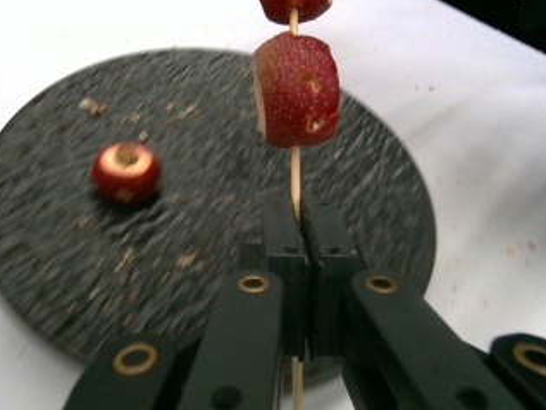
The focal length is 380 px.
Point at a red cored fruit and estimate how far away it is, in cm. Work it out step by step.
Location: (295, 69)
Endpoints: (292, 36), (302, 145)
Size in the image = √((302 - 292)² + (145 - 36)²) = 109 px
Real size ≈ 2.4 cm
Depth = focal length × real size / size in the image = 380 × 2.4 / 109 = 8.4 cm
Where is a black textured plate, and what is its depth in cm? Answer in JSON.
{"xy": [107, 271], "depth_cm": 14.6}
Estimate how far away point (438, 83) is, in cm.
31.6
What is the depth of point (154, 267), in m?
0.153
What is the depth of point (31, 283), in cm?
13.1
